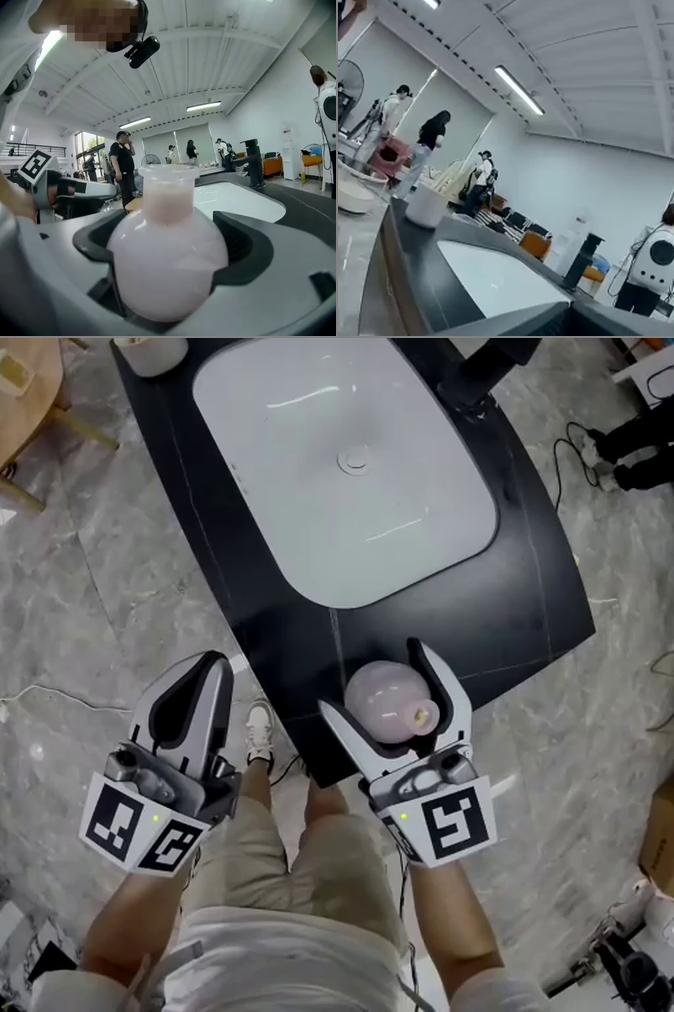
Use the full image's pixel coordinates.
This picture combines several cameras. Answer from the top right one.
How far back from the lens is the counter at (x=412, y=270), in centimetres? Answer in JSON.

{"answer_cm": 26.3}

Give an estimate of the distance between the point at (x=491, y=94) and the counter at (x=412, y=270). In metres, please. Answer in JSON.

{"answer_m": 4.914}

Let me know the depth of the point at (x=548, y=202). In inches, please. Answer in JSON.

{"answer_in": 147.9}

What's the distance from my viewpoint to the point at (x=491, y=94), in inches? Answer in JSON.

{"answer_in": 187.8}

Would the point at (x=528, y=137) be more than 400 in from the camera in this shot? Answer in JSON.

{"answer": false}

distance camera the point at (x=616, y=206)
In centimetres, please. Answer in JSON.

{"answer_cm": 273.4}

